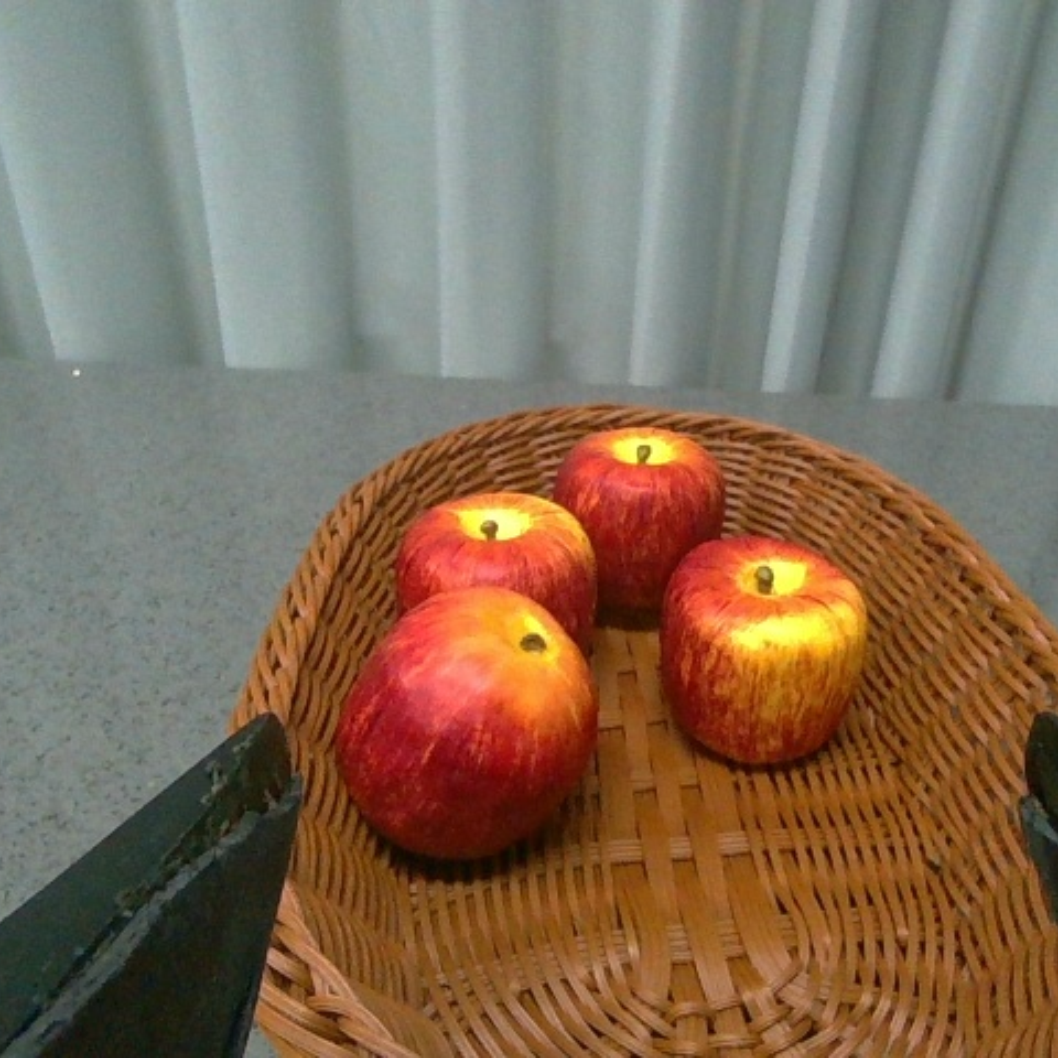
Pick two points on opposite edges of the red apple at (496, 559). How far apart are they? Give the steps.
Physical span ≈ 6.8 cm
Edge pixels: (403, 540), (595, 580)
Apparent span = sqrt((595 - 403)^2 + (580 - 540)^2) = 196 px
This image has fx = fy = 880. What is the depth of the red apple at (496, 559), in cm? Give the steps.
Distance = focal length * physical span / apparent span = 880 * 6.8 / 196 = 30.5 cm
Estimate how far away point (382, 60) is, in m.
0.595
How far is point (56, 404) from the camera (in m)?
0.596
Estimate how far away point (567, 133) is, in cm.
61.2
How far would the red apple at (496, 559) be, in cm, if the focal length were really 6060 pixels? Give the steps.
Distance = focal length * physical span / apparent span = 6060 * 6.8 / 196 = 210.2 cm
